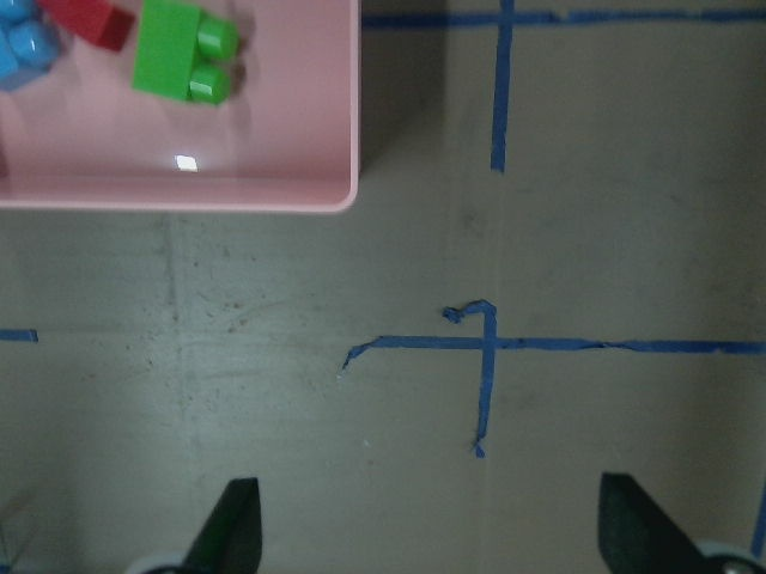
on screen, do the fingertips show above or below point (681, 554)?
above
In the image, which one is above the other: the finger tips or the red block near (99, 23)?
the red block near (99, 23)
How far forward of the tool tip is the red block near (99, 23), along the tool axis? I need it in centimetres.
23.1 centimetres
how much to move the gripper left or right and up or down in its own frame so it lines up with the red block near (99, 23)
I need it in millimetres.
left 205 millimetres, up 213 millimetres
